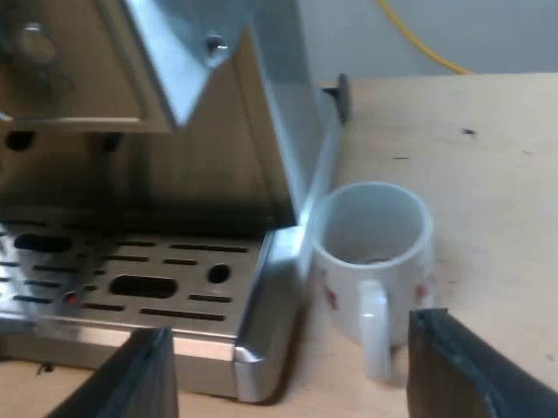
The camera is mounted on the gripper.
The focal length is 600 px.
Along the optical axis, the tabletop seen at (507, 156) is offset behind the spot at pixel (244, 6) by 20.3 cm.
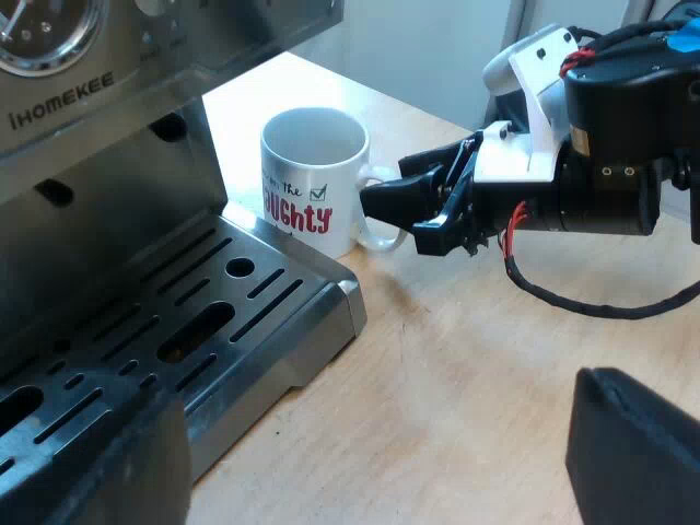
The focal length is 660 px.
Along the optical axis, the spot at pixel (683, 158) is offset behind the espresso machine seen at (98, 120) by 10.4 cm.
